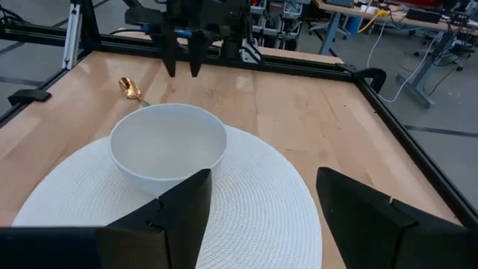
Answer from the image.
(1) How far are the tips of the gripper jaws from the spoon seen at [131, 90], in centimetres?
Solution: I estimate 44.3 centimetres.
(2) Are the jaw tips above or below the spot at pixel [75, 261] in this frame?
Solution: In the frame, the jaw tips are above the spot at pixel [75, 261].
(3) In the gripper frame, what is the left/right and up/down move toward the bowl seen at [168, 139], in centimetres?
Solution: Go 12.0 centimetres to the left and 7.9 centimetres down.
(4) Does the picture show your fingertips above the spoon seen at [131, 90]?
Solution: No.
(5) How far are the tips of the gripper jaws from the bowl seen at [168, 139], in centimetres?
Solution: I estimate 28.4 centimetres.
